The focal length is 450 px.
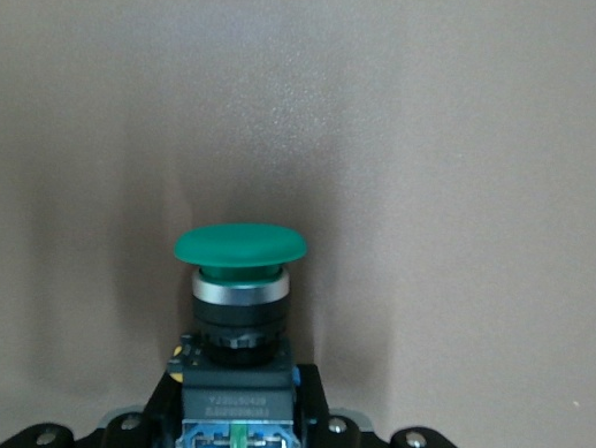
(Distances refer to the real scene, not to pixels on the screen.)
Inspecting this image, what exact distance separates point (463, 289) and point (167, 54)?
128 mm

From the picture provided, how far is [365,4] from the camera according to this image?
145 mm

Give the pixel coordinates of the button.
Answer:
(238, 296)

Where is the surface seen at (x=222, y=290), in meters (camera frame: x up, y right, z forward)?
(-0.018, -0.021, 0.122)

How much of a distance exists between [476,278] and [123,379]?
5.06 inches

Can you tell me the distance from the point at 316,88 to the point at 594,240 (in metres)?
0.114

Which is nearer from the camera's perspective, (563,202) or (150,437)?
(150,437)

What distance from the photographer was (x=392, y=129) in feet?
0.496

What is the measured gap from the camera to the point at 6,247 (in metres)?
0.139

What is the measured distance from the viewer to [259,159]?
0.147 metres

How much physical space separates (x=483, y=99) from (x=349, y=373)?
4.16 inches

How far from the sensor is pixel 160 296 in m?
0.148

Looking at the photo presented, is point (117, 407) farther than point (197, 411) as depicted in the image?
Yes

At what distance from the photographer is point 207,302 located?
12.4cm

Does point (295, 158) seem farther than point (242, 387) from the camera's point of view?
Yes

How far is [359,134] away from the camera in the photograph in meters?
0.150

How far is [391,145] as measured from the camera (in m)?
0.152

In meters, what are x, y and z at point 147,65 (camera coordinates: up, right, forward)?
(0.050, -0.048, 0.139)
